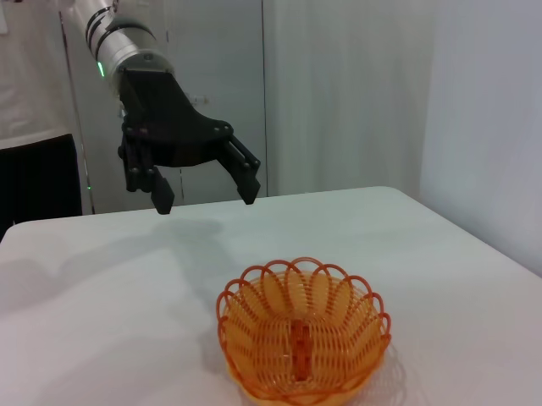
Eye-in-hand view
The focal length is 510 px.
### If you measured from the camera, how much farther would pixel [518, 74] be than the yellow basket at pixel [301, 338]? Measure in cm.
16.1 centimeters

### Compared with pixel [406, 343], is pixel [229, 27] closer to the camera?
nope

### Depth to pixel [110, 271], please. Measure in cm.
56.5 centimeters

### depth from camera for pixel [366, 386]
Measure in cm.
40.6 centimeters

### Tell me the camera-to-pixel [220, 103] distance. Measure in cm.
160.7 centimeters

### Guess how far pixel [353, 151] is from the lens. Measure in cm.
108.2 centimeters

